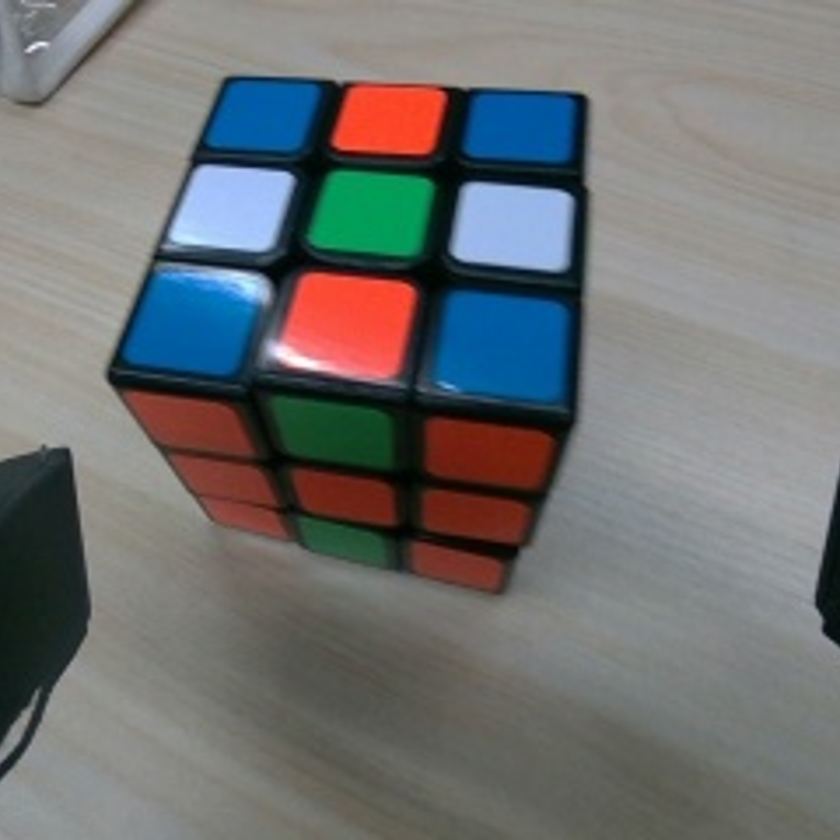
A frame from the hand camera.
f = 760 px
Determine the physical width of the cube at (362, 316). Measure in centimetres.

about 5.5 centimeters

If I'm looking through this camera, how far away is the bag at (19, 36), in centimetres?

about 21.7 centimeters

